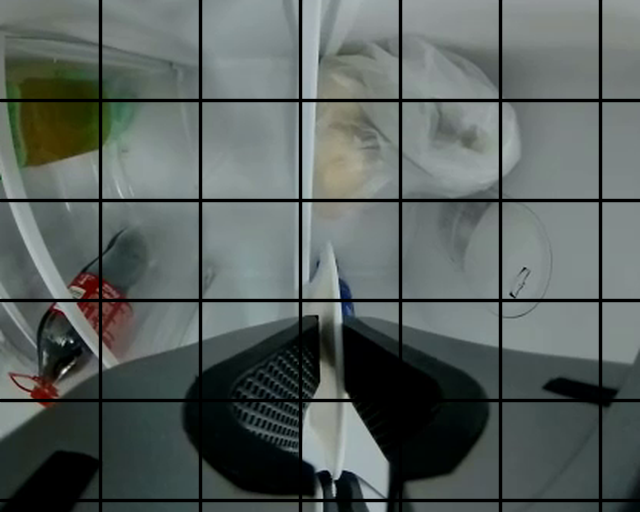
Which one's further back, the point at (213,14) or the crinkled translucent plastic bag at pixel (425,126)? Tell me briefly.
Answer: That would be the crinkled translucent plastic bag at pixel (425,126).
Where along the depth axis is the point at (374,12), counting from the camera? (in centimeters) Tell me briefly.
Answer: Roughly 10.2 cm from the viewpoint.
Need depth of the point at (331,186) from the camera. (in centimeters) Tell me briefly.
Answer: Close to 27.2 cm.
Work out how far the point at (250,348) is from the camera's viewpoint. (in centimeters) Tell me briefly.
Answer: The depth is 8.4 cm.
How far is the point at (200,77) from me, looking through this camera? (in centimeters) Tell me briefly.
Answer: Maybe 25.8 cm.
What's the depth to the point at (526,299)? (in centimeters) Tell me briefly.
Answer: I'd estimate 18.2 cm.
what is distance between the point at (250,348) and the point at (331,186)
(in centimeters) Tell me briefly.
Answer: Looks like 22.5 cm.
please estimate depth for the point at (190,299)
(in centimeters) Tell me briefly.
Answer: Estimated at 40.7 cm.
